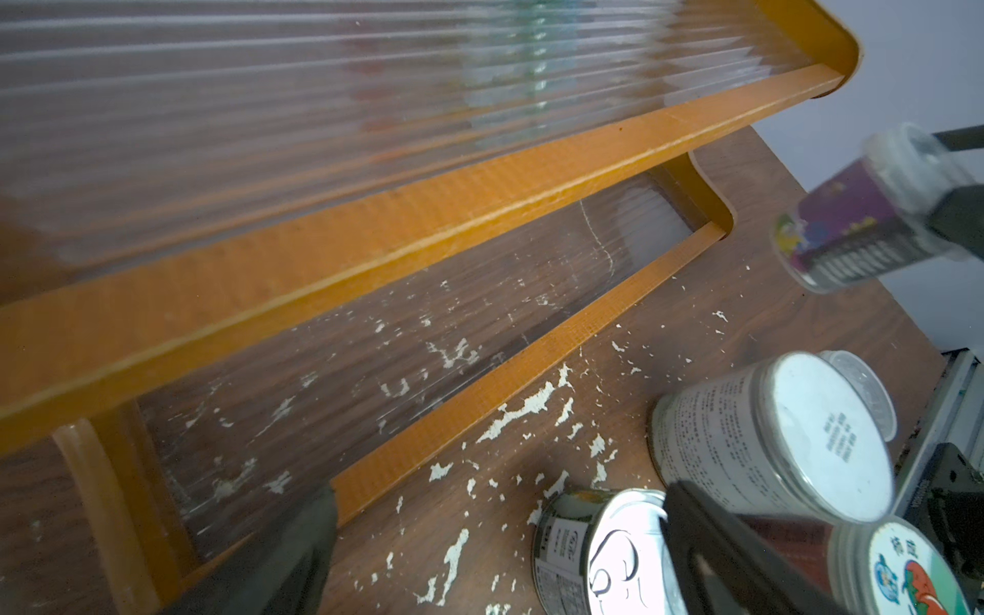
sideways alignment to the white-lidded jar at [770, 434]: right: 145 mm
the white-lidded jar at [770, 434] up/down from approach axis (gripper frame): down: 53 mm
